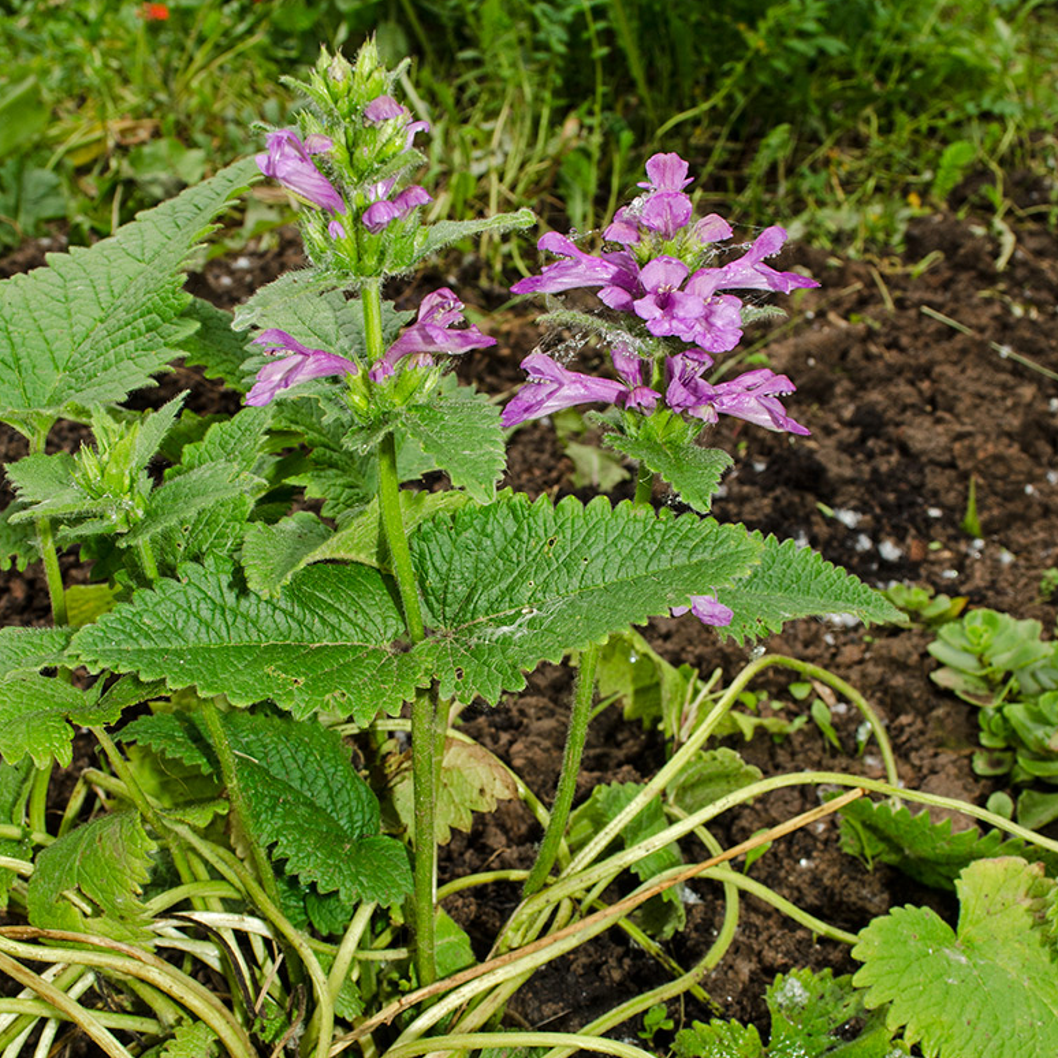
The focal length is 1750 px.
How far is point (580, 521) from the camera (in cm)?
33.2
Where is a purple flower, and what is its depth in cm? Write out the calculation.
Position in the image: (727, 394)
Endpoints: (666, 373), (808, 428)
Apparent size = √((808 - 666)² + (428 - 373)²) = 152 px
Actual size ≈ 2.9 cm
Depth = focal length × actual size / apparent size = 1750 × 2.9 / 152 = 33.4 cm
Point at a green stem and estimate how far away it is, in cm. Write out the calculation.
Position in the image: (567, 767)
Endpoints: (535, 893), (593, 643)
Apparent size = √((593 - 535)² + (893 - 643)²) = 257 px
Actual size ≈ 5.4 cm
Depth = focal length × actual size / apparent size = 1750 × 5.4 / 257 = 36.8 cm
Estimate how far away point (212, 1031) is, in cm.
38.0
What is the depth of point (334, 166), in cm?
29.9
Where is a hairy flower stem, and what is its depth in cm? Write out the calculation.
Position in the image: (421, 697)
Endpoints: (372, 283), (436, 972)
Apparent size = √((436 - 372)² + (972 - 283)²) = 692 px
Actual size ≈ 13.8 cm
Depth = focal length × actual size / apparent size = 1750 × 13.8 / 692 = 34.9 cm
